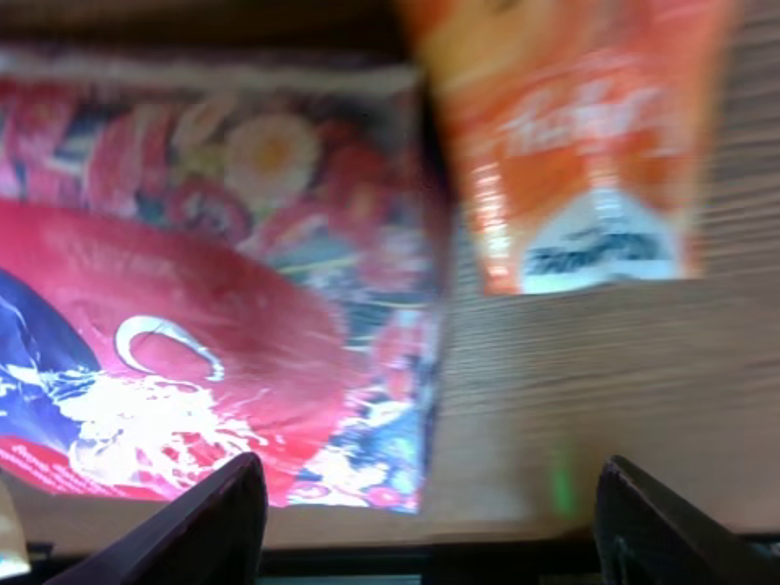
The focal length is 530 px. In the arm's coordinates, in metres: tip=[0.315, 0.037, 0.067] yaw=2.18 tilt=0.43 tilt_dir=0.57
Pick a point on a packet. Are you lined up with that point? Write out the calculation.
Packet: pixel (574, 78)
Spot straight below the gripper: (433, 213)
Offset right in the picture: about 0.022 m
Offset up in the picture: about 0.053 m
Picture right, in the arm's axes = (cos(yaw), sin(yaw)) = (cos(2.18), sin(2.18)) = (-0.572, 0.820)
Picture up, in the arm's axes = (-sin(yaw), cos(yaw)) = (-0.820, -0.572)
Move = offset right * picture right + offset up * picture up = 0.022 * (-0.572, 0.820) + 0.053 * (-0.820, -0.572) = (-0.056, -0.012) m
Goal = tip + move = (0.315, 0.037) + (-0.056, -0.012) = (0.259, 0.025) m
Length of the move = sqrt((-0.056)^2 + (-0.012)^2) = 0.057 m
Lined up (within 0.02 m)? 0.057 >= 0.02, so no
